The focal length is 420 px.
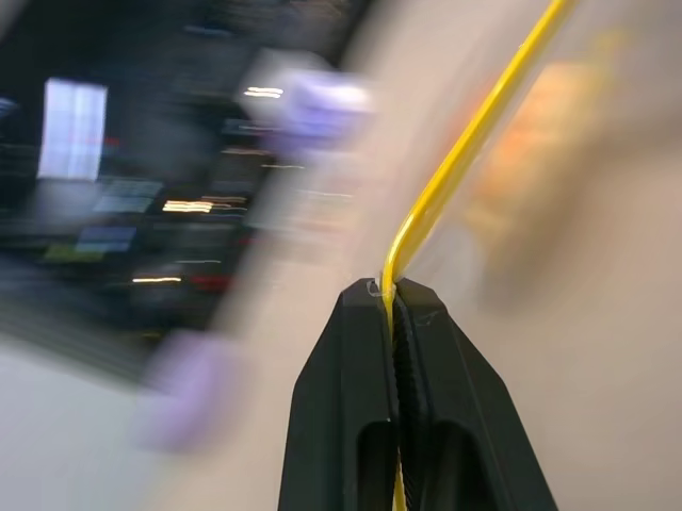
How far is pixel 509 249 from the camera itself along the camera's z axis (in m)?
0.18

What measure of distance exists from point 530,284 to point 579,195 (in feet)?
0.14

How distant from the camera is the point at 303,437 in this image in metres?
0.06

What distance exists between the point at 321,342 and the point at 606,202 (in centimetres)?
14.0

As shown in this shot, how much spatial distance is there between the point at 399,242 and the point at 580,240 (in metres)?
0.10

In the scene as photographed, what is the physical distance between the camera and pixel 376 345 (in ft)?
0.23

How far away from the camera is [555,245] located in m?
0.17

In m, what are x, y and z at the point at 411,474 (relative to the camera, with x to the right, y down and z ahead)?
(0.011, 0.034, 0.065)

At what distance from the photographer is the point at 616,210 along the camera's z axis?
0.505 ft

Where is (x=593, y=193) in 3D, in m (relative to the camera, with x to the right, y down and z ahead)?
(0.101, -0.026, 0.166)

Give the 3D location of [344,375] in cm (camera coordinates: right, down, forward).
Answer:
(0.1, 1.8, 6.4)

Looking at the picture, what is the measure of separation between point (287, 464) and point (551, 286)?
137 millimetres

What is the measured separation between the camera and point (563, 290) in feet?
0.51

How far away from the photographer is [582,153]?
17.9 cm

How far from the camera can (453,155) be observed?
9.6cm

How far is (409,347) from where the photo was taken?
0.07 m

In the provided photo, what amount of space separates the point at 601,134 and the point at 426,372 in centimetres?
16.4
